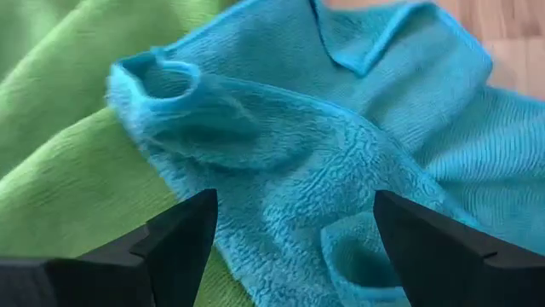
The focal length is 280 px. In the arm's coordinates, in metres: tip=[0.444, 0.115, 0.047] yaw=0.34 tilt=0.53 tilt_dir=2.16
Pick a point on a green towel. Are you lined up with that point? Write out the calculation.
Green towel: at (59, 170)
Spot straight below the gripper: (301, 203)
Offset right in the picture ≈ -0.093 m
Offset up in the picture ≈ 0.013 m
Picture right, in the arm's axes = (cos(yaw), sin(yaw)) = (cos(0.34), sin(0.34)) = (0.943, 0.333)
Picture up, in the arm's axes = (-sin(yaw), cos(yaw)) = (-0.333, 0.943)
Move = offset right × picture right + offset up × picture up = -0.093 × (0.943, 0.333) + 0.013 × (-0.333, 0.943) = (-0.092, -0.019) m
Target = tip + move = (0.444, 0.115) + (-0.092, -0.019) = (0.352, 0.096) m
Length of the move = √((-0.092)² + (-0.019)²) = 0.094 m
Lined up (within 0.02 m)? 0.094 ≥ 0.02, so no
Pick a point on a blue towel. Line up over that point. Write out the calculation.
Blue towel: at (341, 162)
Spot straight below the gripper: (301, 203)
Offset right in the picture ≈ 0.020 m
Offset up in the picture ≈ 0.020 m
Picture right, in the arm's axes = (cos(yaw), sin(yaw)) = (cos(0.34), sin(0.34)) = (0.943, 0.333)
Picture up, in the arm's axes = (-sin(yaw), cos(yaw)) = (-0.333, 0.943)
Move = offset right × picture right + offset up × picture up = 0.020 × (0.943, 0.333) + 0.020 × (-0.333, 0.943) = (0.012, 0.026) m
Target = tip + move = (0.444, 0.115) + (0.012, 0.026) = (0.456, 0.141) m
Length of the move = √(0.012² + 0.026²) = 0.029 m
Lined up already (within 0.02 m)? 0.029 ≥ 0.02, so no
